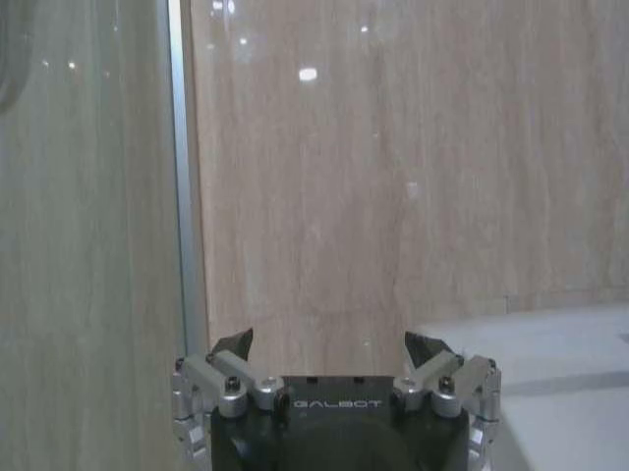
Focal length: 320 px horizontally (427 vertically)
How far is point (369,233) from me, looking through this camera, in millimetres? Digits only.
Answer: 591
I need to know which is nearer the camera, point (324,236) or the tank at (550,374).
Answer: tank at (550,374)
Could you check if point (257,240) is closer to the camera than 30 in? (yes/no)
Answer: Yes
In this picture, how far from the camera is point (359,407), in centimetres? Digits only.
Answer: 12.1
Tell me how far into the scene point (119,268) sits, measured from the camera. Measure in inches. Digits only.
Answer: 23.0
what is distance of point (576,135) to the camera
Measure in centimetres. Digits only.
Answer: 55.9
